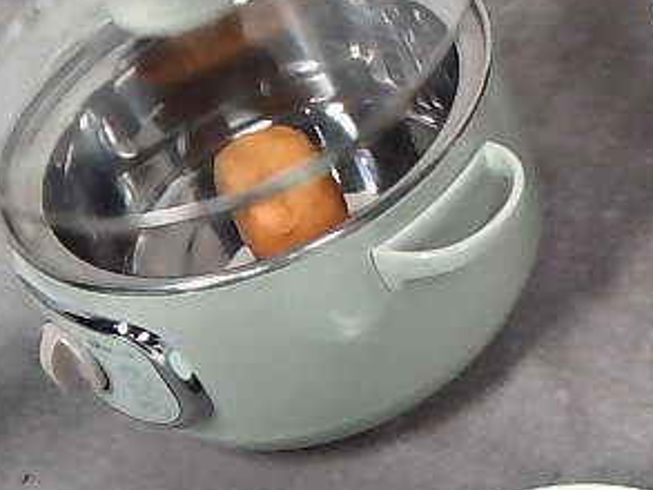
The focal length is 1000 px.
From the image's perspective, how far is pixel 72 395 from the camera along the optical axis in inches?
22.29

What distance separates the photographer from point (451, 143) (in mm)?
405

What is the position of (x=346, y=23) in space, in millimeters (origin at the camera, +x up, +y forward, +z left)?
(114, 530, -11)

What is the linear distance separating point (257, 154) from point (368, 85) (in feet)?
0.267

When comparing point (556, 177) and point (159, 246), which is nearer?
point (159, 246)

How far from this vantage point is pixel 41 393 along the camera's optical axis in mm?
575

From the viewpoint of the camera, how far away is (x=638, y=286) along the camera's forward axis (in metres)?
0.492

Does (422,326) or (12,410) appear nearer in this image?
(422,326)

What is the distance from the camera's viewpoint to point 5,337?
2.032 ft

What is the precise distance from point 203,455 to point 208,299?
142 mm

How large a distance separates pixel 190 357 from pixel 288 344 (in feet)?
0.136

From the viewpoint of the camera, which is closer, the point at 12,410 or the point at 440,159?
the point at 440,159

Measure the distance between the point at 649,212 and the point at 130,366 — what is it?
27.9cm

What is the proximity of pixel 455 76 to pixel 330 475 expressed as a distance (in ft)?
0.639

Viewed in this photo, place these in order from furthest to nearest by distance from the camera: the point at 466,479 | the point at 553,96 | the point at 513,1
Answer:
the point at 513,1
the point at 553,96
the point at 466,479

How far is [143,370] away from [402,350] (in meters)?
0.109

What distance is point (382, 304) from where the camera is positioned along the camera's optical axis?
0.407 meters

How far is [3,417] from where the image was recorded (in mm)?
572

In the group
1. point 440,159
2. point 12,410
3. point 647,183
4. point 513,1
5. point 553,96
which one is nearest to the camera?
point 440,159

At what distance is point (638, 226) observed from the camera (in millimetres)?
519

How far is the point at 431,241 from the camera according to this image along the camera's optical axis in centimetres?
40.4

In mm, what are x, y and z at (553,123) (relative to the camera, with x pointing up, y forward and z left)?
(72, 596, -135)

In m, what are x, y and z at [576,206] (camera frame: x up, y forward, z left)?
(0.021, 0.544, -0.136)
